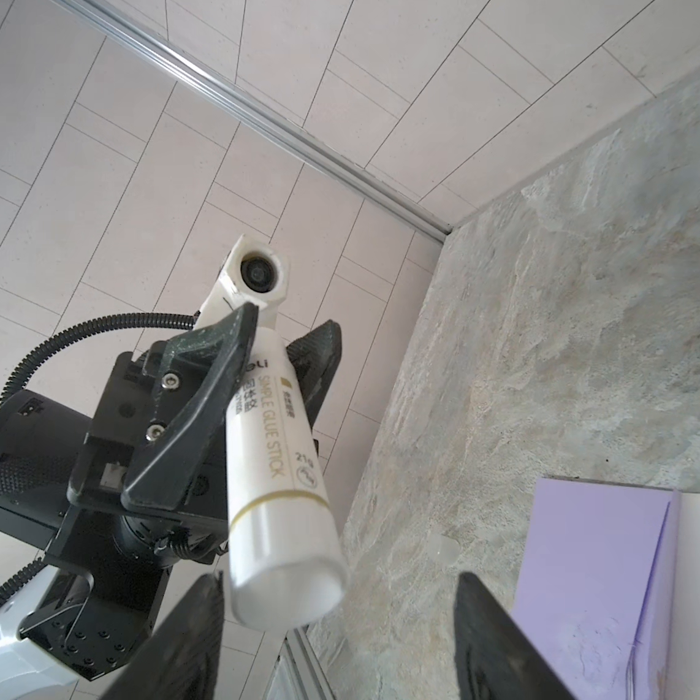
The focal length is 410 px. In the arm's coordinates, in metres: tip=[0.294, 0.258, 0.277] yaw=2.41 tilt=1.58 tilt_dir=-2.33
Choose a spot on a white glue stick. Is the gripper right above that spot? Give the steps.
White glue stick: pixel (290, 574)
Going straight down, the gripper lands at: (323, 598)
Offset right in the image ≈ 0.004 m
Offset up in the image ≈ -0.002 m
Image right, in the arm's axes = (cos(yaw), sin(yaw)) = (cos(2.41), sin(2.41)) = (-0.744, 0.668)
Image up, in the arm's axes = (-sin(yaw), cos(yaw)) = (-0.668, -0.744)
Move = offset right × image right + offset up × image up = 0.004 × (-0.744, 0.668) + (-0.002) × (-0.668, -0.744) = (-0.002, 0.004) m
Target = tip + move = (0.294, 0.258) + (-0.002, 0.004) = (0.292, 0.262) m
Distance to move = √((-0.002)² + 0.004²) = 0.004 m
Lined up (within 0.02 m)? 0.004 < 0.02, so yes
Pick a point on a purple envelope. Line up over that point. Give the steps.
Purple envelope: pixel (592, 605)
Going straight down, the gripper lands at: (323, 598)
Offset right in the image ≈ -0.069 m, after correcting for the viewing angle (in raw pixels, the point is right of the landing spot)
Offset up in the image ≈ 0.129 m
Image right, in the arm's axes = (cos(yaw), sin(yaw)) = (cos(2.41), sin(2.41)) = (-0.744, 0.668)
Image up, in the arm's axes = (-sin(yaw), cos(yaw)) = (-0.668, -0.744)
Move = offset right × image right + offset up × image up = -0.069 × (-0.744, 0.668) + 0.129 × (-0.668, -0.744) = (-0.035, -0.142) m
Target = tip + move = (0.294, 0.258) + (-0.035, -0.142) = (0.259, 0.116) m
Distance to move = √((-0.035)² + (-0.142)²) = 0.146 m
Lined up before moving (within 0.02 m)? 0.146 ≥ 0.02, so no
